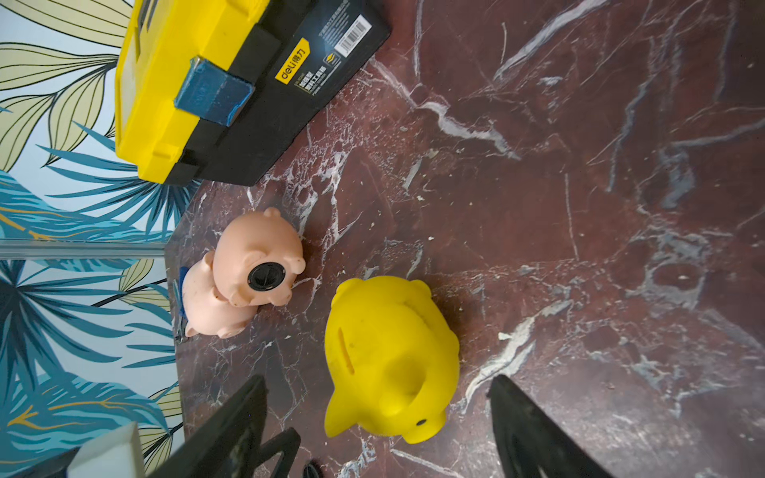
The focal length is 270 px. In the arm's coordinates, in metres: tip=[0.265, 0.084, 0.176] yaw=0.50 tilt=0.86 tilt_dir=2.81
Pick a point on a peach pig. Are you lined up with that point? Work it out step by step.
Peach pig: at (261, 253)
Where the gripper would land if it went straight down: (500, 322)
Gap right in the picture ≈ -0.224 m
Gap up in the picture ≈ 0.057 m
Picture right, in the arm's axes = (cos(yaw), sin(yaw)) = (cos(0.50), sin(0.50)) = (0.878, 0.479)
Picture up, in the arm's axes = (-sin(yaw), cos(yaw)) = (-0.479, 0.878)
Move = gap right * picture right + gap up * picture up = -0.224 * (0.878, 0.479) + 0.057 * (-0.479, 0.878) = (-0.224, -0.057) m
Goal = tip + move = (0.265, 0.084) + (-0.224, -0.057) = (0.041, 0.027) m
Length of the move = sqrt((-0.224)^2 + (-0.057)^2) = 0.231 m
Lined up (within 0.02 m)? 0.231 >= 0.02, so no
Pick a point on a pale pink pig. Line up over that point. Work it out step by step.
Pale pink pig: at (206, 308)
Where the gripper would land if it went straight down: (500, 322)
Gap right in the picture ≈ -0.357 m
Gap up in the picture ≈ -0.010 m (measured in the arm's xy plane; from this camera angle, the point appears above the landing spot)
Picture right, in the arm's axes = (cos(yaw), sin(yaw)) = (cos(0.50), sin(0.50)) = (0.878, 0.479)
Picture up, in the arm's axes = (-sin(yaw), cos(yaw)) = (-0.479, 0.878)
Move = gap right * picture right + gap up * picture up = -0.357 * (0.878, 0.479) + (-0.010) * (-0.479, 0.878) = (-0.309, -0.180) m
Goal = tip + move = (0.265, 0.084) + (-0.309, -0.180) = (-0.044, -0.096) m
Length of the move = sqrt((-0.309)^2 + (-0.180)^2) = 0.358 m
Lined up to begin with (within 0.02 m)? 0.358 >= 0.02, so no
